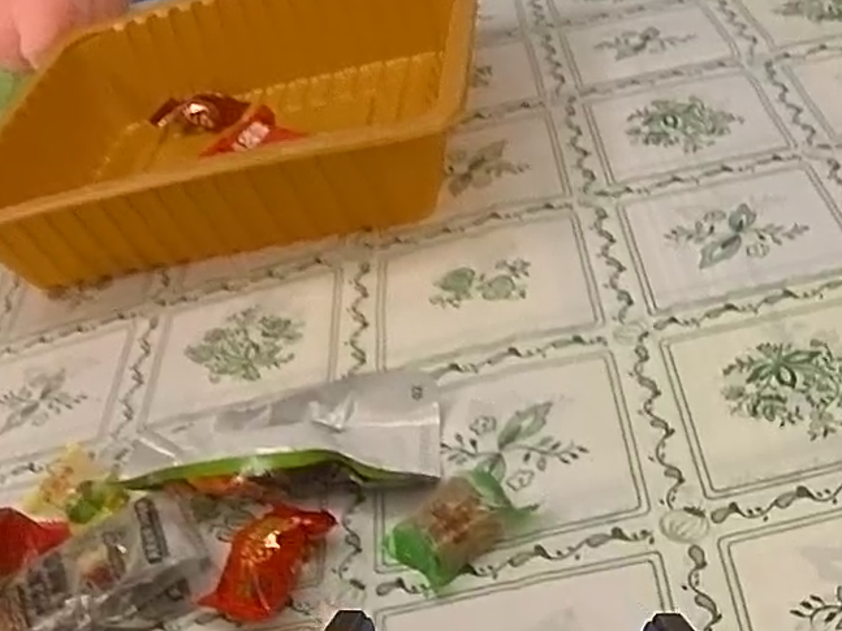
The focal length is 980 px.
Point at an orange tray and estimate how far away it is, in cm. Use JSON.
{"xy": [354, 44], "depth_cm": 52.1}
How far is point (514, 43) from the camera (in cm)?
51.6
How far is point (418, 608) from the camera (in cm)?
27.5
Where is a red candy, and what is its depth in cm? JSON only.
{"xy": [267, 556], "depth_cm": 27.7}
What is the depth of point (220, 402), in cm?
35.9
